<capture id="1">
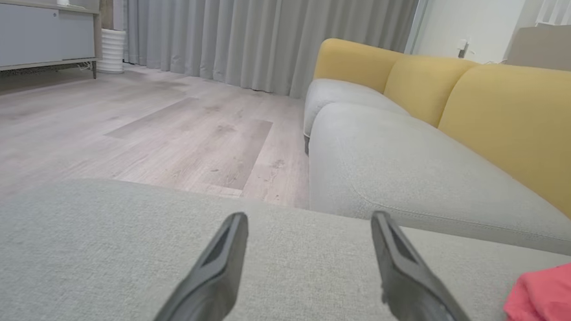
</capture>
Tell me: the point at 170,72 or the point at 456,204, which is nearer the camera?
point at 456,204

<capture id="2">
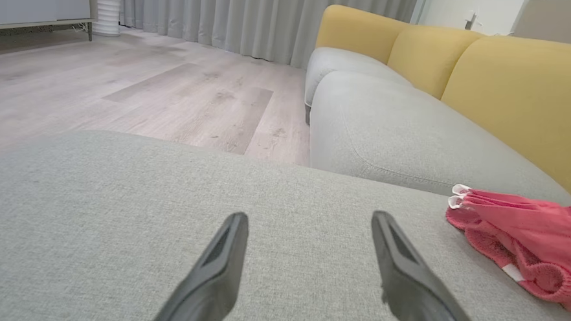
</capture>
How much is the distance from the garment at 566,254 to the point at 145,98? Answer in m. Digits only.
1.73

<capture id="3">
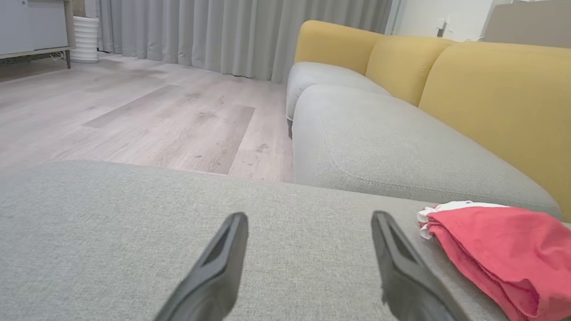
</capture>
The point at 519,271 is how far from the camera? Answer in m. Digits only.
0.23

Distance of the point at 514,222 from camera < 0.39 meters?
Yes.

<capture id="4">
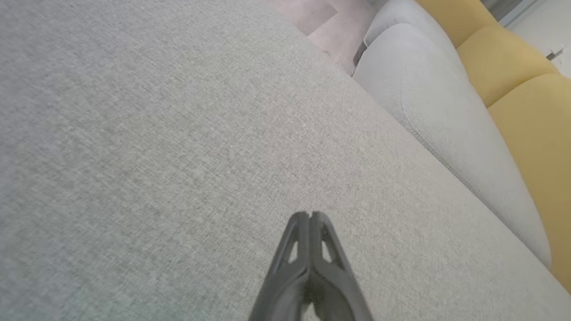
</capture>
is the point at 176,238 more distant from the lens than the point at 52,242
Yes.

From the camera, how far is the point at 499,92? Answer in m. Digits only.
1.52

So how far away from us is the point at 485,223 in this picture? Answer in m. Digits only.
0.35

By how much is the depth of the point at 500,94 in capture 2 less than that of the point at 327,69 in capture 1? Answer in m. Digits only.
1.64

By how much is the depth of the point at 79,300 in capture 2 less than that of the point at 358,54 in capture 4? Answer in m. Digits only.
1.64

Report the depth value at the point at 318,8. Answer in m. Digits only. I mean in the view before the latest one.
3.35

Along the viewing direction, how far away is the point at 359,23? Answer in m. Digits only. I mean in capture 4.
2.33

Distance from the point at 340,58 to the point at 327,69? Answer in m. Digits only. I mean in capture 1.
0.14

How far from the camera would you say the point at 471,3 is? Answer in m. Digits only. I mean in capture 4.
2.34

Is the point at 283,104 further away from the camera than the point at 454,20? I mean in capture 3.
Yes.

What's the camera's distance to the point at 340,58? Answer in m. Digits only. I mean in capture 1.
2.69

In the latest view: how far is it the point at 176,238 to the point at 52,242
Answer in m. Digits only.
0.04

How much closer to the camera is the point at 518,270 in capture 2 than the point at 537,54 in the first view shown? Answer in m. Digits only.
1.14

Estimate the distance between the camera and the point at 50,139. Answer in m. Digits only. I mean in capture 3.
1.32

